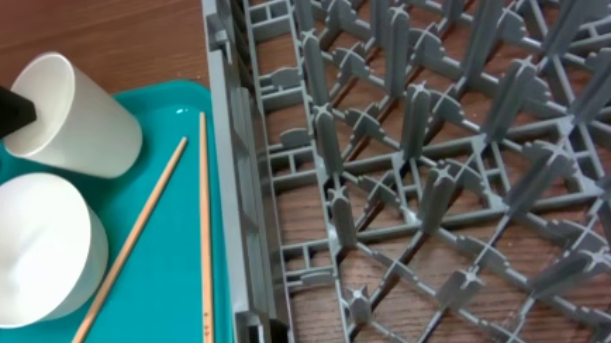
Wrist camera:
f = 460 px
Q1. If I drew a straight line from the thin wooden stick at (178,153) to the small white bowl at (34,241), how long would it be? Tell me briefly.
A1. Around 14.1 cm.

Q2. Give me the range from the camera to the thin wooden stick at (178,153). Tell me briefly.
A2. Approximately 37.8 cm.

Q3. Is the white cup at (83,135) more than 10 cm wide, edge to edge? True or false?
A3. false

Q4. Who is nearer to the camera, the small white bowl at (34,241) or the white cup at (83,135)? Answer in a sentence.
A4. The closer one is the white cup.

